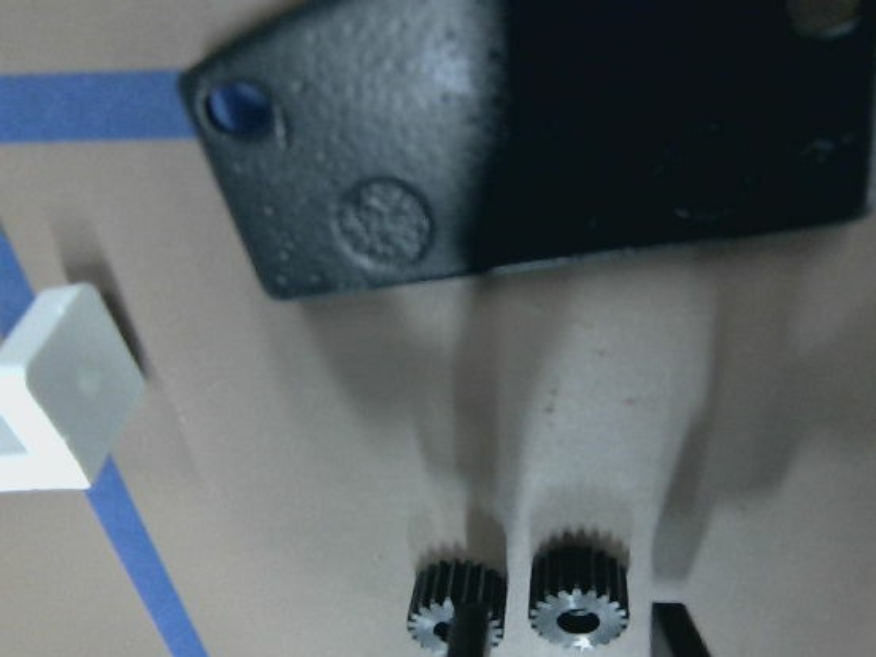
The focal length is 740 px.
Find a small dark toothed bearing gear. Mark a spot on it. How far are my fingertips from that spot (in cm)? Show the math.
Where the fingertips would meet: at (569, 647), depth ≈ 16.0 cm
Small dark toothed bearing gear: at (580, 611), depth ≈ 16.1 cm
Forward = object depth - fingertip depth = 16.1 - 16.0 = 0.1 cm
Right of the fingertips ≈ 0.2 cm
Down from the fingertips ≈ -0.8 cm
Straight-line distance = √(forward² + right² + down²) = √(0.1² + 0.2² + (-0.8)²) = 0.8 cm
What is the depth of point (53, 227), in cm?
12.1
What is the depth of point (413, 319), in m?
0.127
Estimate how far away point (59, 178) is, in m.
0.116
